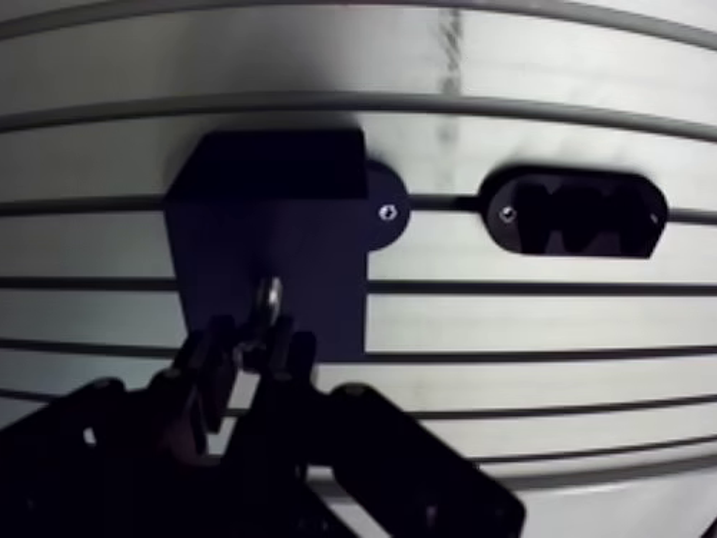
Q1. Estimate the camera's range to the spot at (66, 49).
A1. Approximately 220 mm.

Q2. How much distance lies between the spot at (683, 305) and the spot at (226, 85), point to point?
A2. Approximately 293 mm.

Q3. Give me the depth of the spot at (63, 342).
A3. Approximately 322 mm.

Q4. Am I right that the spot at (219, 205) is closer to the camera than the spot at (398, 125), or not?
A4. Yep.

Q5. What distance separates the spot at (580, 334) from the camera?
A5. Approximately 312 mm.

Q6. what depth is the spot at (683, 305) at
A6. Approximately 302 mm.

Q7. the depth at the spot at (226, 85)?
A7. Approximately 234 mm.

